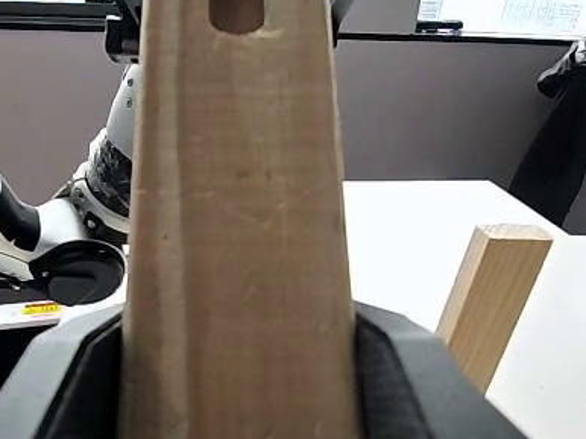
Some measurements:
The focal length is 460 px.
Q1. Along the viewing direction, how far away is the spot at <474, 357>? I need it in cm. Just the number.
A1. 26.9

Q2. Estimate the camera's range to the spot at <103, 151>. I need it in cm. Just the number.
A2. 36.9

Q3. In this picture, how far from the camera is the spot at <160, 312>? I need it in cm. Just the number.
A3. 7.8

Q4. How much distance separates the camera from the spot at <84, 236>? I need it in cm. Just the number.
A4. 38.0

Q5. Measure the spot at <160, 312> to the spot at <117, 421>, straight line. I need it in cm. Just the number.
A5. 1.9

